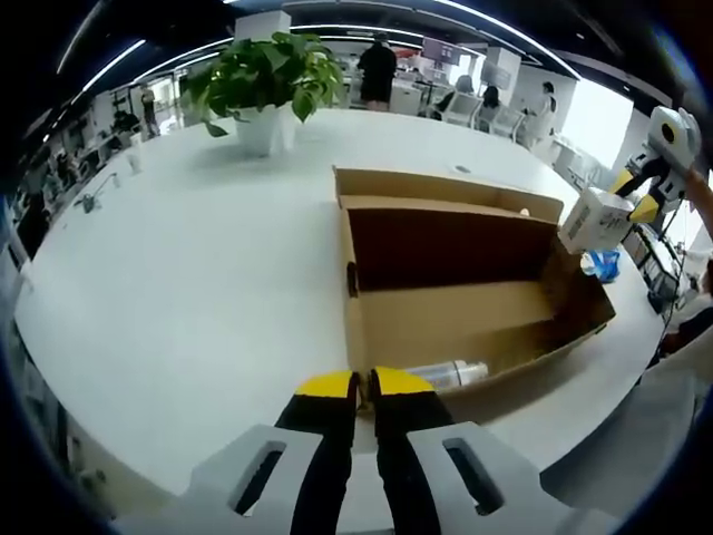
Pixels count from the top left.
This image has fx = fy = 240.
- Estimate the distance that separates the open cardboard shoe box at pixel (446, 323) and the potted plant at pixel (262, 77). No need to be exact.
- That's roughly 48 cm.
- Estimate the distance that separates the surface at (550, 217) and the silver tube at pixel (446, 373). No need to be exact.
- That's roughly 28 cm.
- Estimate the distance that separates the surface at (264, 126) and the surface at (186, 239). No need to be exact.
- That's roughly 29 cm.
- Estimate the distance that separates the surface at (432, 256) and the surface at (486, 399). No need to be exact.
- That's roughly 16 cm.
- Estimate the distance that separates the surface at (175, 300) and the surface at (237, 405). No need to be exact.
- That's roughly 15 cm.
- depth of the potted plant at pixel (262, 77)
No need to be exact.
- Maybe 29 cm.
